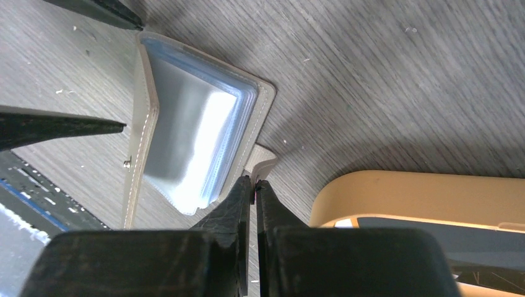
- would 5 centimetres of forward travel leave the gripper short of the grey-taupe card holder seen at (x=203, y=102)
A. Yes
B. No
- B
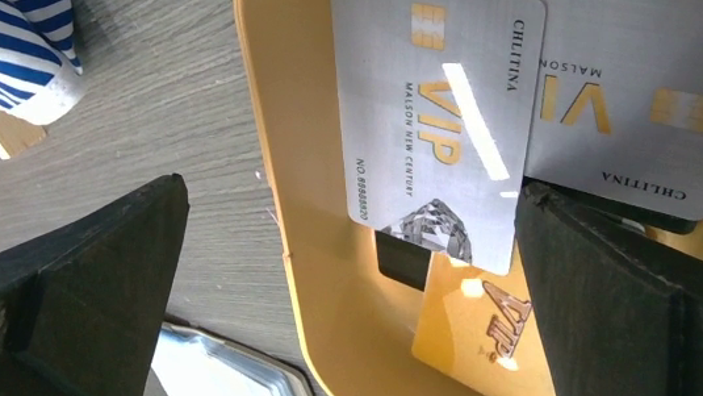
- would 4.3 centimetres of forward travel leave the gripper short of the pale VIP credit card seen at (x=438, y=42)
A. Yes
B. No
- B
